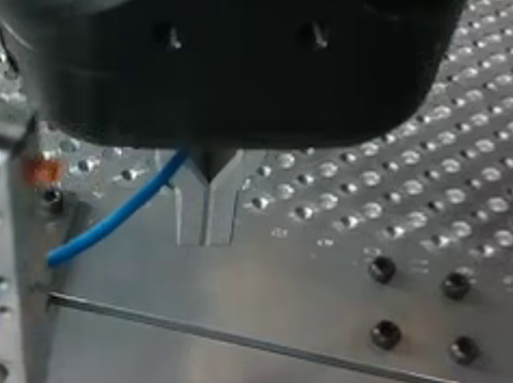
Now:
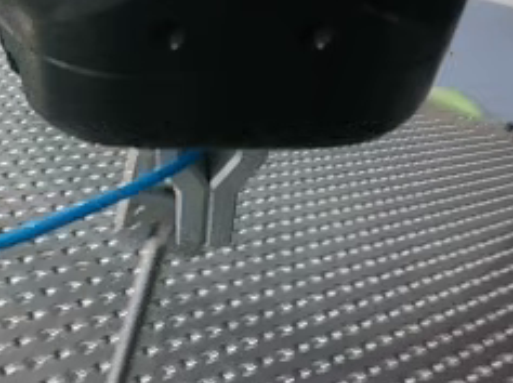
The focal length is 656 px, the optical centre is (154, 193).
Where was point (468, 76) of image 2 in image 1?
out of view
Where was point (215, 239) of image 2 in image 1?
moved
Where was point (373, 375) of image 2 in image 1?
out of view
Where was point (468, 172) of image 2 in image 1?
out of view
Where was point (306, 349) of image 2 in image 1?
out of view
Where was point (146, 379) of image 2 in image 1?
out of view
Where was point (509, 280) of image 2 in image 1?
out of view
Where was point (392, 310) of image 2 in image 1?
out of view
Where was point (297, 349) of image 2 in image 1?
out of view
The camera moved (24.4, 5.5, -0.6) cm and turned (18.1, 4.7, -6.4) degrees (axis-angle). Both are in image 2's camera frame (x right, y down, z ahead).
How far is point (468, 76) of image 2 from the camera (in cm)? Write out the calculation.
In image 1: out of view, so can't triangulate
Depth by eye: about 95.9 cm
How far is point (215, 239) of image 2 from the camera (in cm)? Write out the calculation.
In image 1: it moved, so can't triangulate
Depth by eye: about 16.7 cm
